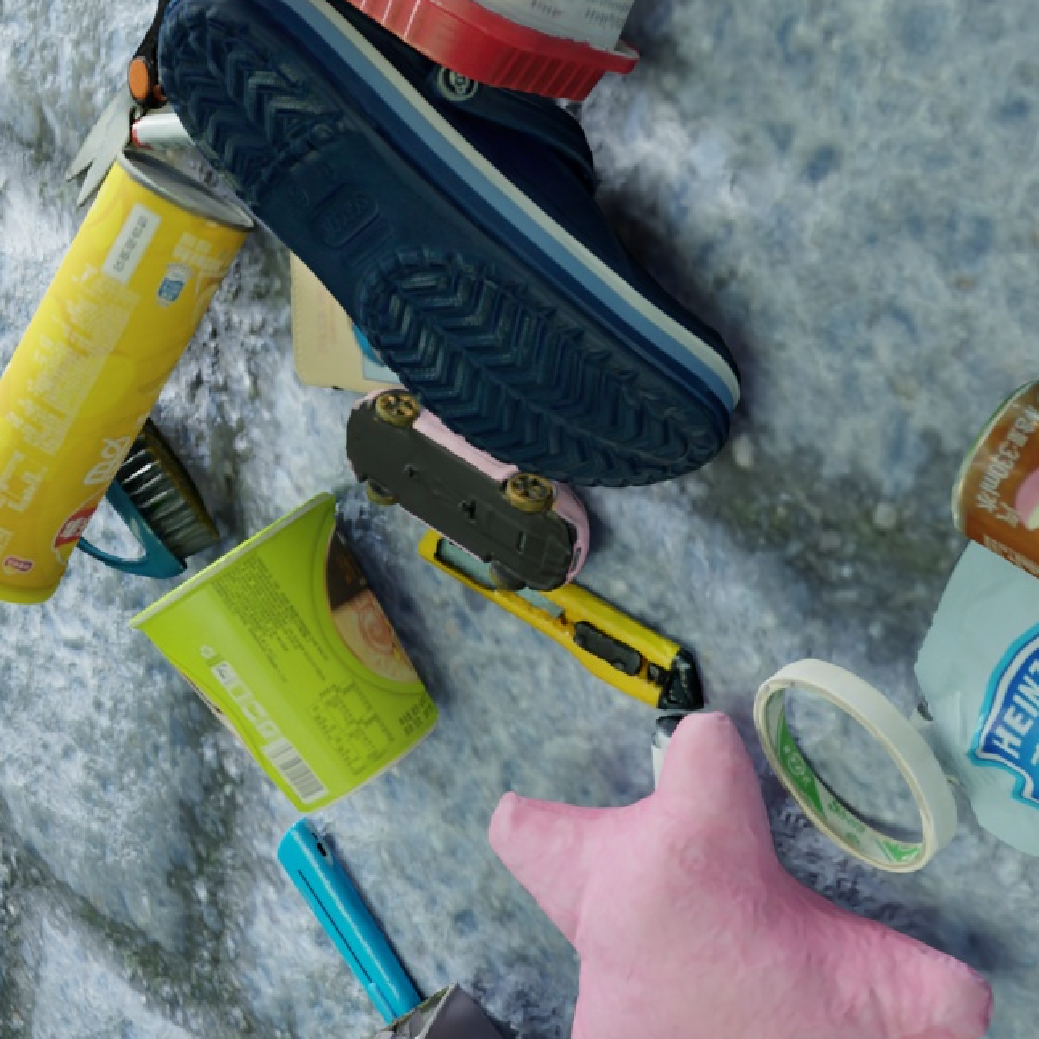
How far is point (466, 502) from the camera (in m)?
0.612
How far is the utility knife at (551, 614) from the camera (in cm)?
63.8
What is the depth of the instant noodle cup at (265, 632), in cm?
69.5
